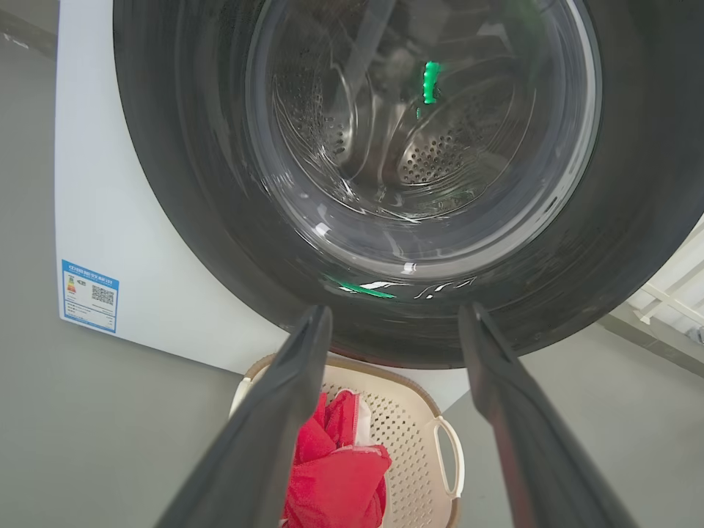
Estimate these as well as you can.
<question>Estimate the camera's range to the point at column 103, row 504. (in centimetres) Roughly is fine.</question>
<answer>38 cm</answer>
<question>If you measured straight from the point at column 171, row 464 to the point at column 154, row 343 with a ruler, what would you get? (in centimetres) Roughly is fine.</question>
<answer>16 cm</answer>
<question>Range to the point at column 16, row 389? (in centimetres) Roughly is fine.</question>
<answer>41 cm</answer>
